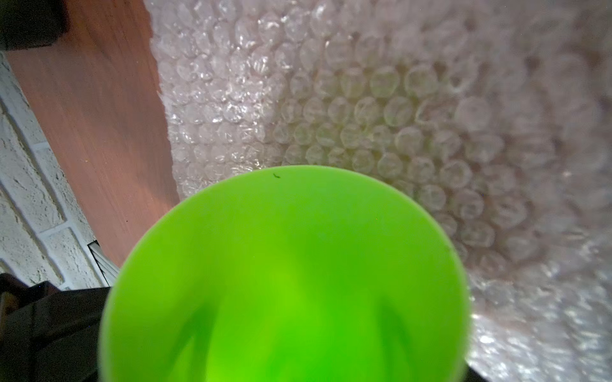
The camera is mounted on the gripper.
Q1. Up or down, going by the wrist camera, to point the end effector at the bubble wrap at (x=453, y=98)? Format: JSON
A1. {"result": "up"}

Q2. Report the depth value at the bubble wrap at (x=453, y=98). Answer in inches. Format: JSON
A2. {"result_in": 2.5}

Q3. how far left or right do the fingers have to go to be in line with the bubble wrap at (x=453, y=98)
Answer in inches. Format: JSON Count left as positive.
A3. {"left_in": -1.8}

